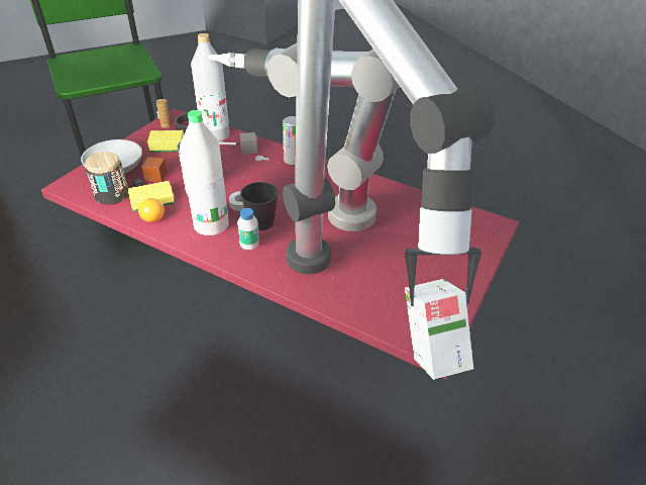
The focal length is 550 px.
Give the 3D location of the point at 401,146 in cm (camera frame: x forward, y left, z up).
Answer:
(289.0, -41.0, 50.5)

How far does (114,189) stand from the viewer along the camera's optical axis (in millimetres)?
1423

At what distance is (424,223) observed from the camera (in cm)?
80.1

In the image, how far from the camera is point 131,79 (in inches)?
93.96

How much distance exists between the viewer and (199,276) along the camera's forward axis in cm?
214.8

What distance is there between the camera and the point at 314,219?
3.911 ft

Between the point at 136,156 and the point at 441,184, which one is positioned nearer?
the point at 441,184

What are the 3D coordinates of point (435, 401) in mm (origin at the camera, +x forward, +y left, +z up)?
(1753, -358, -505)

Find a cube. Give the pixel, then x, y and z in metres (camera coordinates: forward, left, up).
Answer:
[154,169], at (1.505, 0.459, 0.200)

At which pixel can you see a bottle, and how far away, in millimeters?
(204, 177), 1255 millimeters

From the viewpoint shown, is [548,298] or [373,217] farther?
[548,298]

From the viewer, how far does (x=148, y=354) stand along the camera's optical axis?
1869mm

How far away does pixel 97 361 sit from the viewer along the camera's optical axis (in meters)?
1.843

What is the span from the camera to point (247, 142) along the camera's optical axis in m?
1.623

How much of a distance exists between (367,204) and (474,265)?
61.2 cm

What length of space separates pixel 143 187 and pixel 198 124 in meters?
0.353

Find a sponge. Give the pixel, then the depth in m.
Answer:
(165,140), 1.622 m

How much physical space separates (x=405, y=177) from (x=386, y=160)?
0.169 metres

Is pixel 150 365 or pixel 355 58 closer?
pixel 355 58

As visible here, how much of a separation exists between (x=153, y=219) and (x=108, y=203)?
15.9cm
